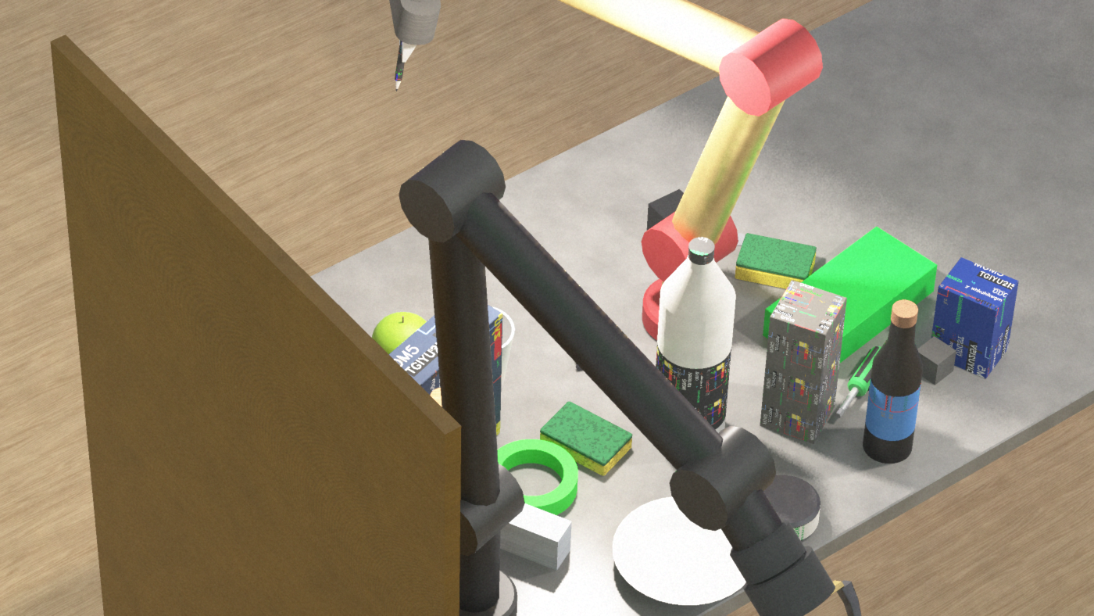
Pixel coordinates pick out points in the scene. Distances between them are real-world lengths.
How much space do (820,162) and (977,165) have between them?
20.7 cm

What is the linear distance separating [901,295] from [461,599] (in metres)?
0.749

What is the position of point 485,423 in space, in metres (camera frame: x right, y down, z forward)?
(-0.067, 0.125, 3.949)

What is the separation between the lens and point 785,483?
429.9 centimetres

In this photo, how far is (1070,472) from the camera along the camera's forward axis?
18.568 feet

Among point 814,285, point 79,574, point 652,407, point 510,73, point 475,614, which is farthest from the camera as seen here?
point 510,73

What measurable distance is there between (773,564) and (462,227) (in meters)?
0.469

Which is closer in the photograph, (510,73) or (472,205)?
(472,205)

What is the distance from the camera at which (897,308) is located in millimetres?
4234

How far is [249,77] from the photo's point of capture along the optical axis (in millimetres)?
6284

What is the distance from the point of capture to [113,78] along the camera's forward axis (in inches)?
246.95

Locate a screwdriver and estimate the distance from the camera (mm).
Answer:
[859,381], 4436 mm

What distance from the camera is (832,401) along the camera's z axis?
4418mm

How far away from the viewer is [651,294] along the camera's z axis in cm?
452.3

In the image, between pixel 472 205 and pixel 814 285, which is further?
pixel 814 285

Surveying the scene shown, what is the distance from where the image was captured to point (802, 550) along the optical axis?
373.7 centimetres

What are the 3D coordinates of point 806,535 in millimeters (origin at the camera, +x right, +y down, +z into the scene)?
(305, 268, 4276)

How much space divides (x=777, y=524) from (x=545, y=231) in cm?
100.4

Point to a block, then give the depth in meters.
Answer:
(538, 537), 4.216 meters
